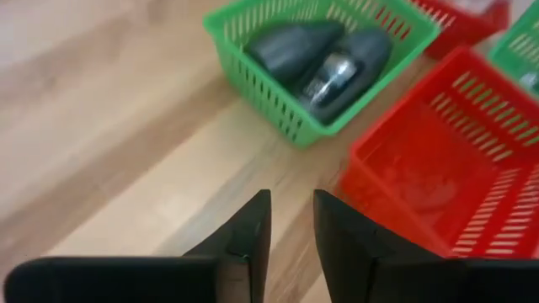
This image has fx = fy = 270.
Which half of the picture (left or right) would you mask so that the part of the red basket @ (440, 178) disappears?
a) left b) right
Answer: b)
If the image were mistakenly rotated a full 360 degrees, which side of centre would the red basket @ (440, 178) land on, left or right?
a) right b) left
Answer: a)
